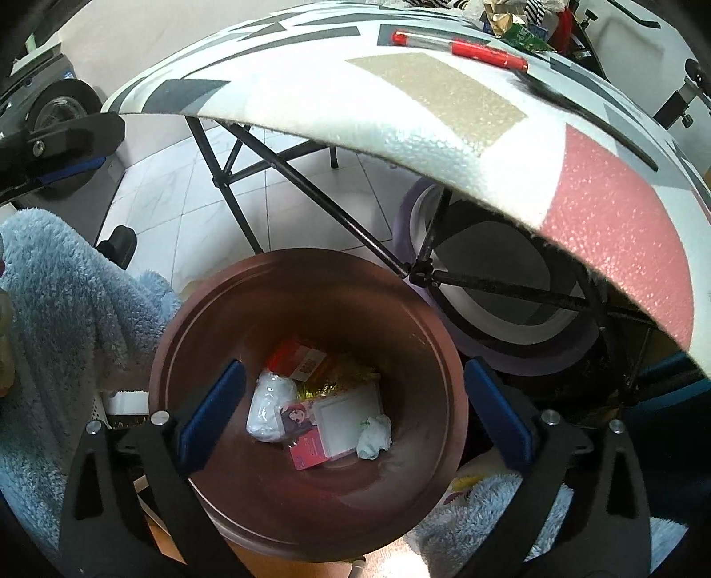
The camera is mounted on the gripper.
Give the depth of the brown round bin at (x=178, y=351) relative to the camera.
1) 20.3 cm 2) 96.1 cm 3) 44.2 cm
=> 1
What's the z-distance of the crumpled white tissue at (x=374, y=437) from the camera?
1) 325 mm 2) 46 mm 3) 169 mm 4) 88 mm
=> 1
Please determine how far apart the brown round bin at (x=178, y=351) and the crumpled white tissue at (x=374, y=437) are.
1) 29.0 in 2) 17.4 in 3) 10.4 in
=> 3
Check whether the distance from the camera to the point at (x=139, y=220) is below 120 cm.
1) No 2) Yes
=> 2
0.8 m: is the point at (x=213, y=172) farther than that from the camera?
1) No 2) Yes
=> 1
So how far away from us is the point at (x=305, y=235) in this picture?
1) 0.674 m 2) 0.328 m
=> 1
